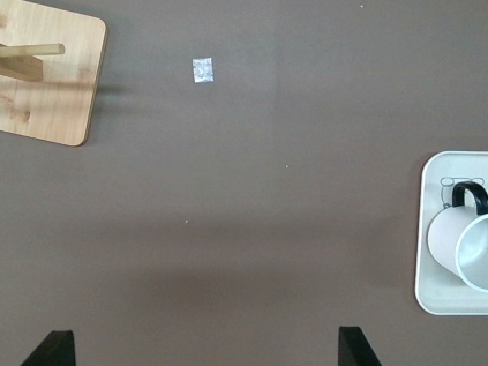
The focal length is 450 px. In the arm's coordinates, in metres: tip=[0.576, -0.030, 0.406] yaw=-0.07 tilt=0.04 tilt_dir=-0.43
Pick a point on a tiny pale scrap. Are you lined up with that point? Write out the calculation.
Tiny pale scrap: at (201, 69)
Spot straight below the gripper: (219, 186)
Offset right in the image ≈ -0.019 m
Offset up in the image ≈ 0.148 m
Image right, in the arm's axes = (cos(yaw), sin(yaw)) = (cos(-0.07), sin(-0.07)) = (0.998, -0.070)
Image up, in the arm's axes = (-sin(yaw), cos(yaw)) = (0.070, 0.998)
Move = offset right · image right + offset up · image up = -0.019 · (0.998, -0.070) + 0.148 · (0.070, 0.998) = (-0.009, 0.149) m
New position = tip + move = (0.576, -0.030) + (-0.009, 0.149) = (0.567, 0.119) m
Distance to move = √((-0.009)² + 0.149²) = 0.149 m
Lined up (within 0.02 m)? 0.149 ≥ 0.02, so no
